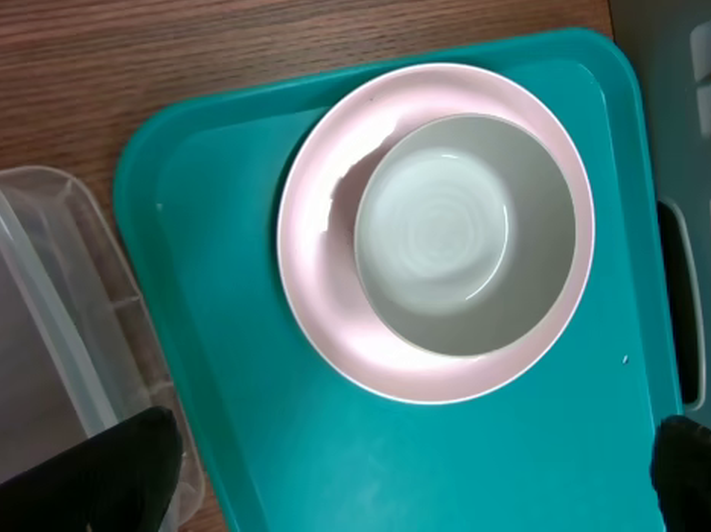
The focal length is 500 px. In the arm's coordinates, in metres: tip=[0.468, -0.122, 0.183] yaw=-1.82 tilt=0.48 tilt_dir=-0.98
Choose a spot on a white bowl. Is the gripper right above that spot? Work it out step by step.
White bowl: at (466, 219)
Going straight down, the gripper lands at: (306, 290)
Gap right in the image ≈ 0.095 m
Gap up in the image ≈ 0.037 m
Image right, in the arm's axes = (cos(yaw), sin(yaw)) = (cos(-1.82), sin(-1.82)) = (-0.247, -0.969)
Image up, in the arm's axes = (-sin(yaw), cos(yaw)) = (0.969, -0.247)
Move = gap right × image right + gap up × image up = 0.095 × (-0.247, -0.969) + 0.037 × (0.969, -0.247) = (0.012, -0.101) m
Target = tip + move = (0.468, -0.122) + (0.012, -0.101) = (0.480, -0.223) m
Length of the move = √(0.012² + (-0.101)²) = 0.102 m
Lined up (within 0.02 m)? 0.102 ≥ 0.02, so no
